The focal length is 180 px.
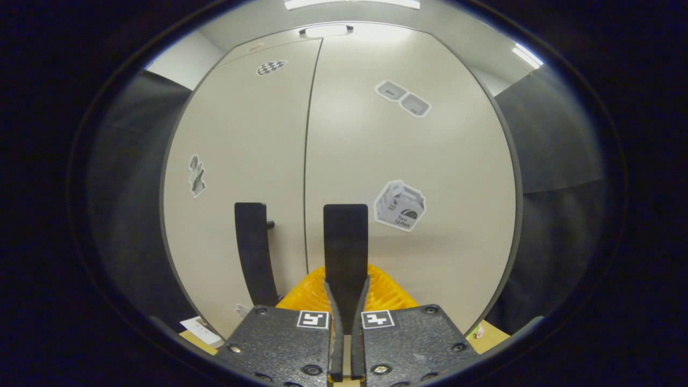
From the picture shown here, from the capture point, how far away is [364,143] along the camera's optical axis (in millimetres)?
144

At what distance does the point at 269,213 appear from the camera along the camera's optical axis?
0.148 meters

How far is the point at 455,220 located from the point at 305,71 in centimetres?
25.1

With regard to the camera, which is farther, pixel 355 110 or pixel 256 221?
pixel 355 110

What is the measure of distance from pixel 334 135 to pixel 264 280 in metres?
0.156

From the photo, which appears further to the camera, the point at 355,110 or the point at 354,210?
the point at 355,110

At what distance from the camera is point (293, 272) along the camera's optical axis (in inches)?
5.81

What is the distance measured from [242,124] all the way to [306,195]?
122mm

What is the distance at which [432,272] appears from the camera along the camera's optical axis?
13.6cm

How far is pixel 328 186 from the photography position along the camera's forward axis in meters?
0.145

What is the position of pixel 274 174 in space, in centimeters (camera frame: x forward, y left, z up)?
(14.9, 6.5, 2.4)

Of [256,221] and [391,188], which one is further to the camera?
[391,188]

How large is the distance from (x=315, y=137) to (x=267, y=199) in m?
0.078

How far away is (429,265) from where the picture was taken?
136 mm

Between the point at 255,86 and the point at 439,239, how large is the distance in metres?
0.290

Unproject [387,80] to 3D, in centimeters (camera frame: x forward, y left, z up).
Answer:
(14.5, -4.6, 14.6)

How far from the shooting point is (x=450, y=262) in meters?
0.135

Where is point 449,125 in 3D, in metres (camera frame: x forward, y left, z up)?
(0.139, -0.107, 0.084)

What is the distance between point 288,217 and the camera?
148mm

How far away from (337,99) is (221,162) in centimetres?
14.6

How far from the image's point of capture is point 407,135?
14.1 cm
